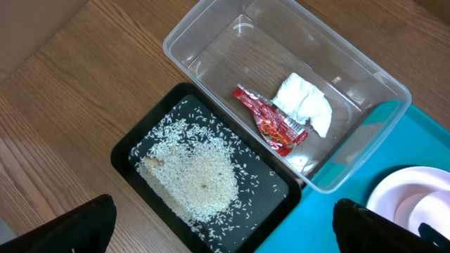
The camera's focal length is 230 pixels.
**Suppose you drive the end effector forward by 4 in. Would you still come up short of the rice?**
Yes

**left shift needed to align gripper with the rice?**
Yes

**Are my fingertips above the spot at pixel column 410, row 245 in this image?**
Yes.

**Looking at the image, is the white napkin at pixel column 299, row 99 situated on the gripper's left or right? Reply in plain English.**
Right for the white napkin.

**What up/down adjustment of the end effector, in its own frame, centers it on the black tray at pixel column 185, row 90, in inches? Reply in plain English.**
The up/down move of the end effector in its own frame that lines it up with the black tray at pixel column 185, row 90 is 2.0 in down.

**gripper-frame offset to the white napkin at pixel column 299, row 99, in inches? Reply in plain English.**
Move the gripper 4.7 in right, 2.0 in down and 11.2 in forward.

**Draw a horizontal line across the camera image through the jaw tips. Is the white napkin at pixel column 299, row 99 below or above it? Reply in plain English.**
The white napkin at pixel column 299, row 99 appears above the jaw tips in the camera image.

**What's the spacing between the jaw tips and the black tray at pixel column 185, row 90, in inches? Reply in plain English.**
13.5 in in a straight line.

